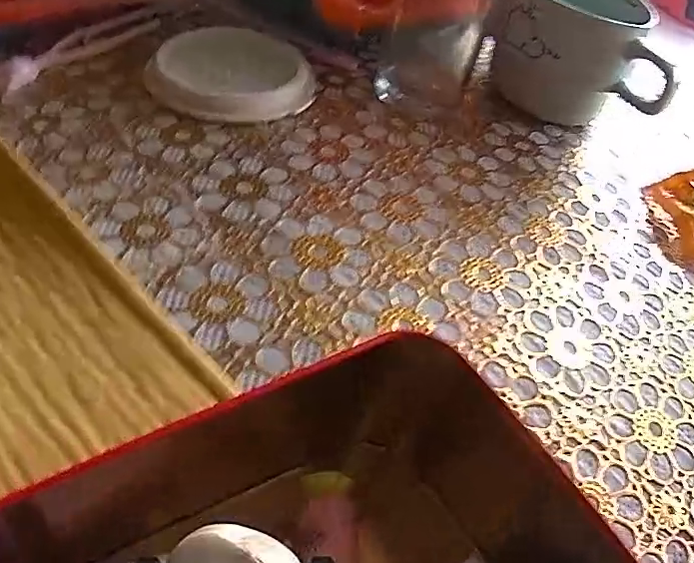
What's the camera depth reading for pixel x=191, y=1?
0.404 metres
Compute the depth of pixel x=558, y=167 in camera coordinates.
0.372 metres
At what distance from the camera does pixel x=643, y=306 appear?
0.310 metres
